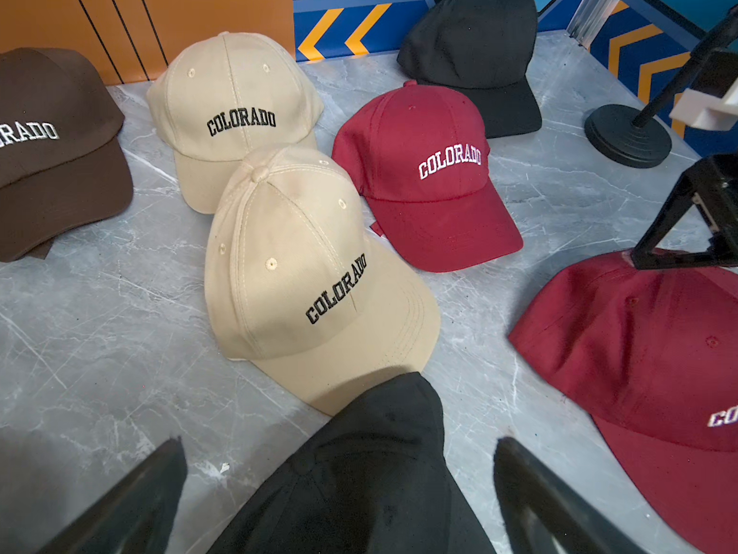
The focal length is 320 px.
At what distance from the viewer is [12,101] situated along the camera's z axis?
0.285 m

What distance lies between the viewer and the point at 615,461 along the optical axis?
30.6 cm

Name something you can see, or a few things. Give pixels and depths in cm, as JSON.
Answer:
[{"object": "small black stand", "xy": [626, 138], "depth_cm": 48.8}]

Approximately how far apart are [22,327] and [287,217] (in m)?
0.280

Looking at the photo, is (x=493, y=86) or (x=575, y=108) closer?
(x=493, y=86)

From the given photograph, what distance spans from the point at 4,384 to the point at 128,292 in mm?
117

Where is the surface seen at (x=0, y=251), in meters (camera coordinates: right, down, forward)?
(-0.373, -0.024, 0.292)

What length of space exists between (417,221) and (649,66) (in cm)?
60.1

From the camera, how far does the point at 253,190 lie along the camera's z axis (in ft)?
0.846

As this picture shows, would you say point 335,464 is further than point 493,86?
No

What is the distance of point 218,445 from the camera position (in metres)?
0.261

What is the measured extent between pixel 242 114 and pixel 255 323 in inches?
9.18

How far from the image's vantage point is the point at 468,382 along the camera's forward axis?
0.318 metres

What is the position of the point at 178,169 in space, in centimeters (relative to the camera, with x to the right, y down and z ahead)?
(-23.8, -12.5, 37.8)

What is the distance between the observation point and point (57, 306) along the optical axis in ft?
0.947

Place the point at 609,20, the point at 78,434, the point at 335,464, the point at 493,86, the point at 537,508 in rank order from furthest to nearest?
the point at 609,20, the point at 493,86, the point at 78,434, the point at 335,464, the point at 537,508

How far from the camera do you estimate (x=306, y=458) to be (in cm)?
22.5

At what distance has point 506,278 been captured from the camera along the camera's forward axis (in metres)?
0.376
